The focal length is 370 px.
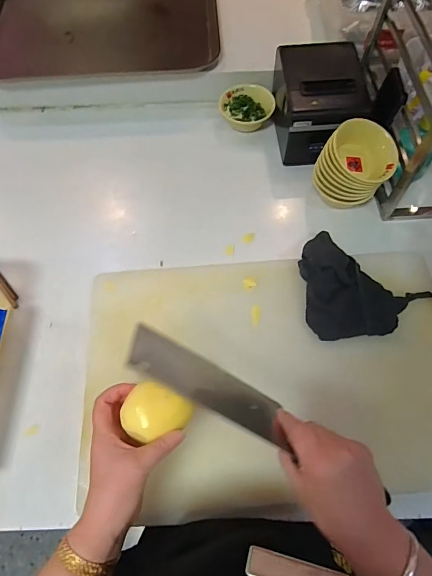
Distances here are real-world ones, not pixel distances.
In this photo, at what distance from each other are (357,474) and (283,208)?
1.547ft

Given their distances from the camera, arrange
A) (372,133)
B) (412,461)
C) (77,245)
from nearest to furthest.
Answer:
(412,461) < (372,133) < (77,245)

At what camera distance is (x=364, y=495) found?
313mm

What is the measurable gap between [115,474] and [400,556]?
257mm

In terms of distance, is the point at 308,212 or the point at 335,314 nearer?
the point at 335,314

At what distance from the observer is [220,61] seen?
2.429 ft

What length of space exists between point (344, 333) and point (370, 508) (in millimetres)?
263

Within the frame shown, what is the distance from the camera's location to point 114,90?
0.779 meters

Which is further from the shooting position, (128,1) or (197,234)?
(128,1)

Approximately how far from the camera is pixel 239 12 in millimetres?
785

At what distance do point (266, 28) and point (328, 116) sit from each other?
308mm

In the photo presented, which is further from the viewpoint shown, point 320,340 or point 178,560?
point 320,340

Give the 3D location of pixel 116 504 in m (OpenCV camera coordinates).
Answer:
(-0.093, 0.203, 0.344)

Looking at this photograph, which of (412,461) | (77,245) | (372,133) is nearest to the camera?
(412,461)

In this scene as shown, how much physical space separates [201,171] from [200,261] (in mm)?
211

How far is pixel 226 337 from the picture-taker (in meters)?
0.572

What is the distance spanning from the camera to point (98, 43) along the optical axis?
778 millimetres

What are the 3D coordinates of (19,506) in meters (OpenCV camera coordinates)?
(-0.258, 0.287, 0.483)

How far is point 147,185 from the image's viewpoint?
0.717 m

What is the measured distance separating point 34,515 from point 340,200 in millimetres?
663

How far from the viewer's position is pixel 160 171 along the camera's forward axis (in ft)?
2.395

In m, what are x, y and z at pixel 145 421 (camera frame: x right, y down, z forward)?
(-0.074, 0.140, 0.385)

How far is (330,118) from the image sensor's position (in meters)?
0.615
